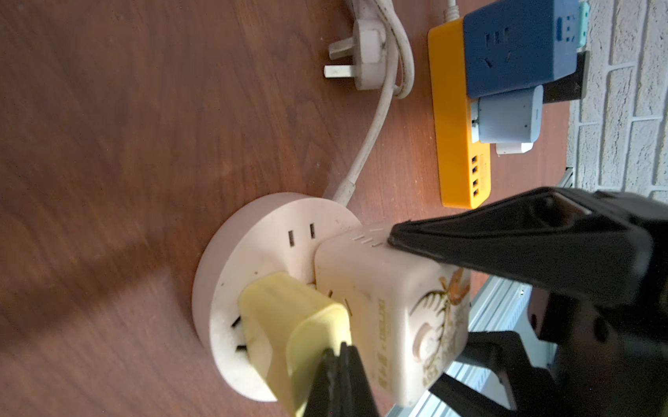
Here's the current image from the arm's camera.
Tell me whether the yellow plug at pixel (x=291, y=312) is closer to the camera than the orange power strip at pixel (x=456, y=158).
yes
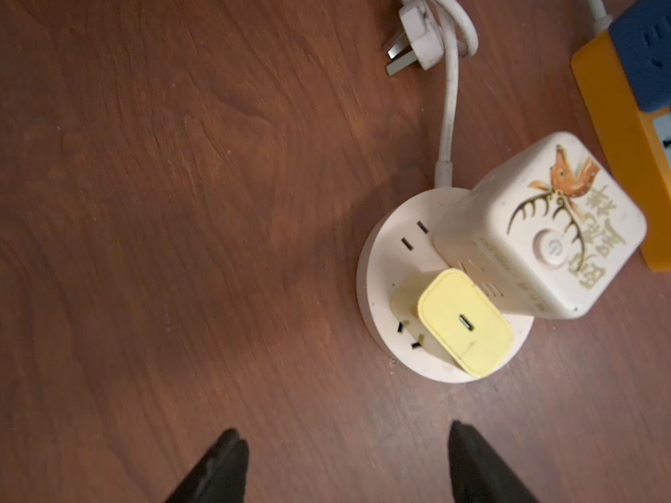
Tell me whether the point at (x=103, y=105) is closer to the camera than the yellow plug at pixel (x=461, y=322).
no
